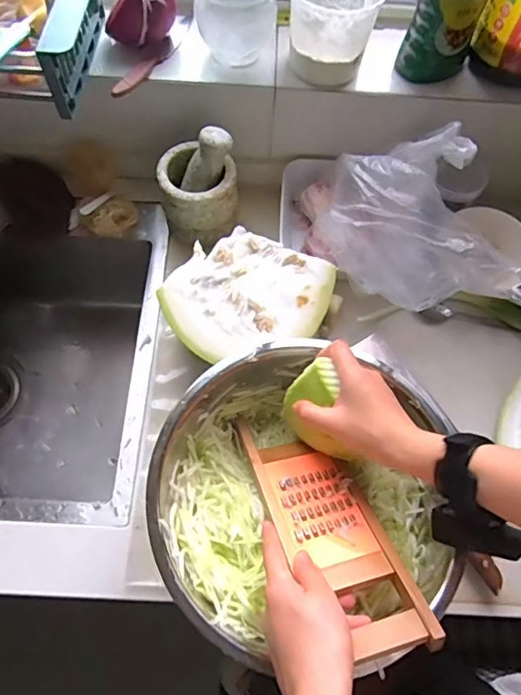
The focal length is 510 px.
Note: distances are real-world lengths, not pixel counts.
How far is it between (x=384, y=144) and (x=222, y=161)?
0.864ft

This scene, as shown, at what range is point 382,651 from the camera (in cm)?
39.1

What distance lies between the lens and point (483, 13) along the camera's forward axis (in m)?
0.606

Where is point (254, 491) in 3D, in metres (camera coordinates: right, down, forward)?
(-0.006, 0.147, 0.531)

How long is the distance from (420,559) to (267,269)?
339 millimetres

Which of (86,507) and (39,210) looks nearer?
(86,507)

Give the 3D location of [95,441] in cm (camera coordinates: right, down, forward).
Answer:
(-25.8, 14.6, 80.4)

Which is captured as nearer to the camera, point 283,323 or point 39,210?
point 283,323

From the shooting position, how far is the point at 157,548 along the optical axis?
1.483 feet

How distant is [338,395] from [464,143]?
12.97 inches

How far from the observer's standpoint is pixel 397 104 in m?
0.688

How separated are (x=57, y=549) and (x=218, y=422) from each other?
8.45 inches

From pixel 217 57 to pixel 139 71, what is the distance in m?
0.102

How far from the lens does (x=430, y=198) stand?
56.2 centimetres

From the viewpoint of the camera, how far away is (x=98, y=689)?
127.3 cm

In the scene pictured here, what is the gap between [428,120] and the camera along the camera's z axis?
68.2cm

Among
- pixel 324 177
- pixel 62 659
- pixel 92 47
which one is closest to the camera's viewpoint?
pixel 92 47

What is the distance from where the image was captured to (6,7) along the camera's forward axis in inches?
22.07

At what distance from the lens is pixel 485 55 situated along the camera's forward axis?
629 millimetres

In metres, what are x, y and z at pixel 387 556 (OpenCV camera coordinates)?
(0.110, 0.181, 0.455)

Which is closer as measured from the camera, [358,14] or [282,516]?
[282,516]

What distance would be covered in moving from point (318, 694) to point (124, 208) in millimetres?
635

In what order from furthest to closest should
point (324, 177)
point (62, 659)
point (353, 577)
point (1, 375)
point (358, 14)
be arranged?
1. point (62, 659)
2. point (1, 375)
3. point (324, 177)
4. point (358, 14)
5. point (353, 577)
